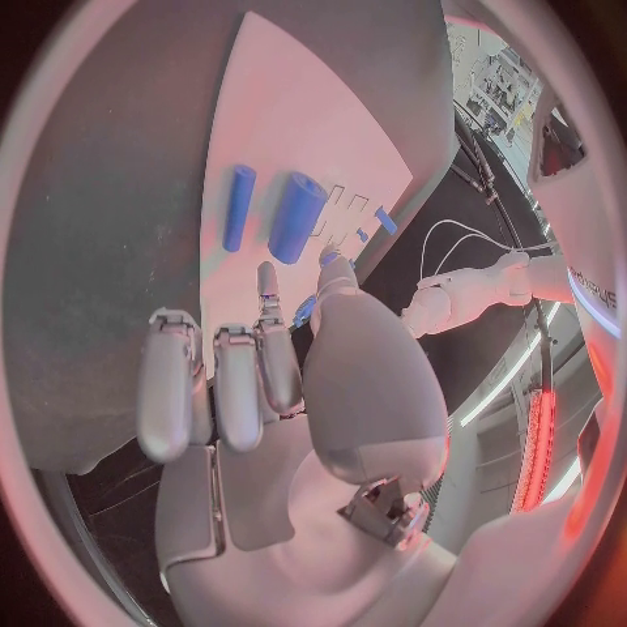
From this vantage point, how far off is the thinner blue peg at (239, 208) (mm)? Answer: 100 millimetres
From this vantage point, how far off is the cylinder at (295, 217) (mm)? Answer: 130 millimetres
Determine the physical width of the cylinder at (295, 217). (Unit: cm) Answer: 3.4 centimetres
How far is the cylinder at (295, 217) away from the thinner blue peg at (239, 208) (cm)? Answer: 4.6 centimetres
